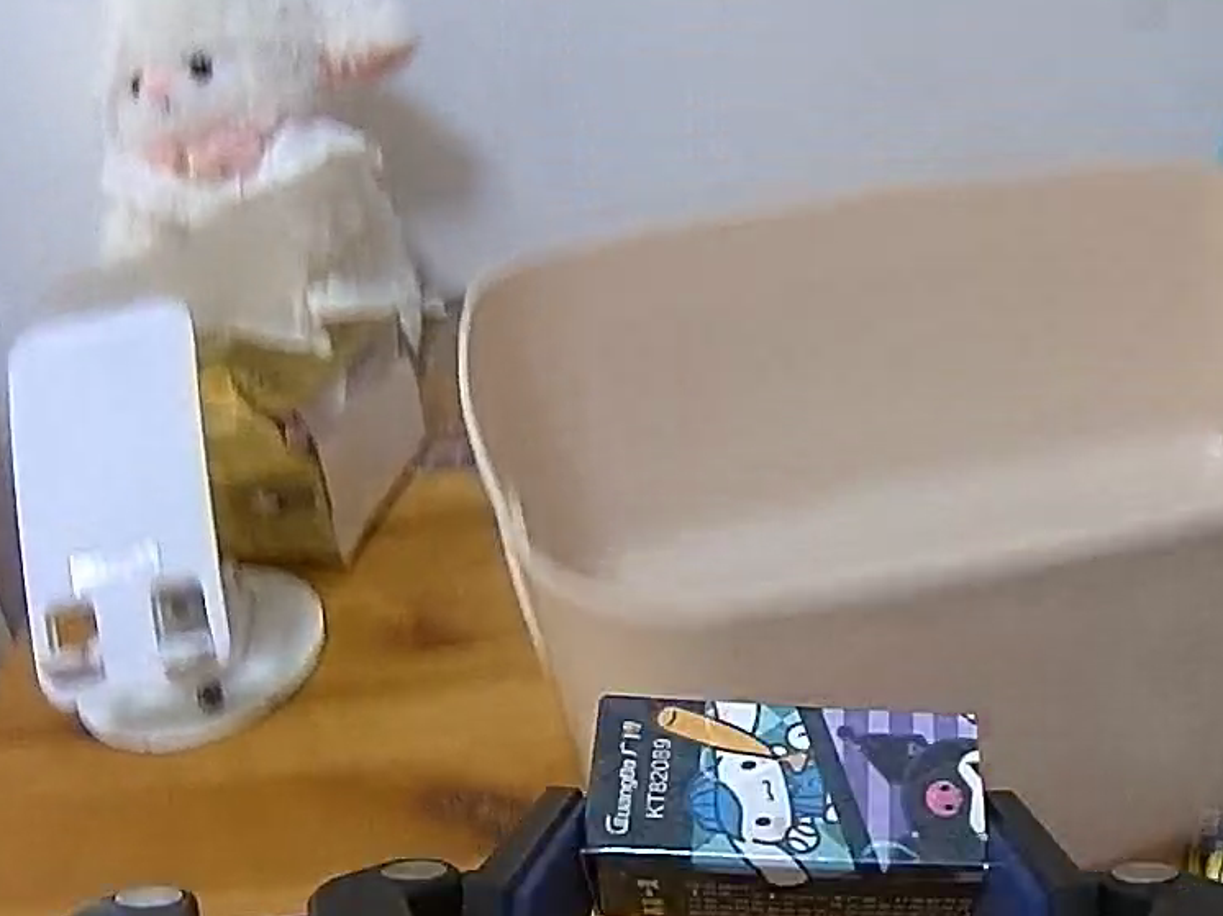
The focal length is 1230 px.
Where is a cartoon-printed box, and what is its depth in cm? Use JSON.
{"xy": [722, 811], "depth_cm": 14.0}
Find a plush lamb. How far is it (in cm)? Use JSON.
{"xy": [230, 56], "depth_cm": 46.5}
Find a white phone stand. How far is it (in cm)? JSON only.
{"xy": [158, 641], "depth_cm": 32.6}
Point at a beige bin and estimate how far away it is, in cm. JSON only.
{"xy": [1077, 456], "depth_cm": 45.1}
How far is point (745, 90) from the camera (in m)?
0.629
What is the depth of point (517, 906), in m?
0.111
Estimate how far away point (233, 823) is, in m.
0.325
